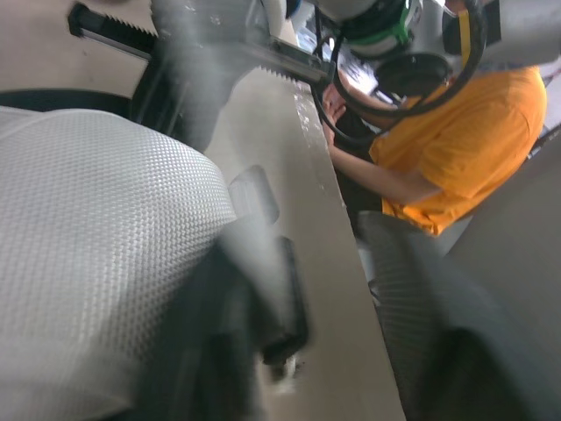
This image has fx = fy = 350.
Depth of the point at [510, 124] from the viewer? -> 27.2 in
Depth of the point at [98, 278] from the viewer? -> 2.6 in
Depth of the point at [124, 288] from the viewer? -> 2.5 in
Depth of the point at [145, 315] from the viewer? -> 2.5 in
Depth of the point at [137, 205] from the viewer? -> 3.1 in
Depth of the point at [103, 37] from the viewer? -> 6.1 in
